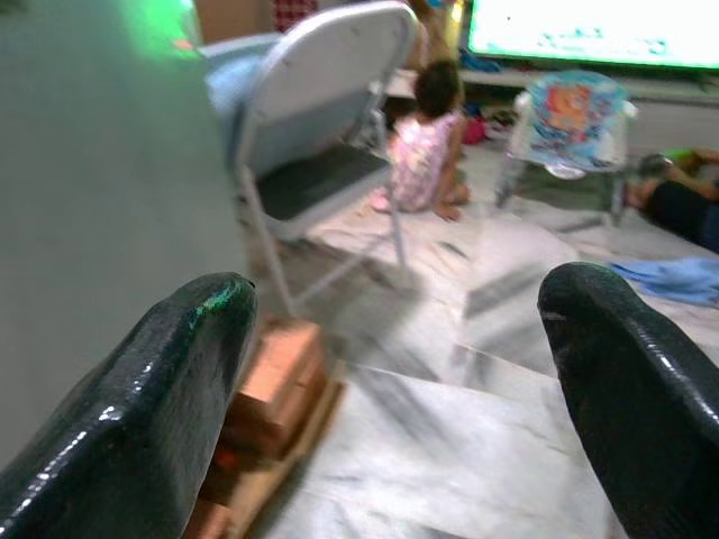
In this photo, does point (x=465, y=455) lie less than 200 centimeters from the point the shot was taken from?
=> Yes.
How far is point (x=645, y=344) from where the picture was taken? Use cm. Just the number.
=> 6.8
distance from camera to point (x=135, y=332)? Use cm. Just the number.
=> 6.8
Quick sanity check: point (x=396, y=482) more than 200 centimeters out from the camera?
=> No.
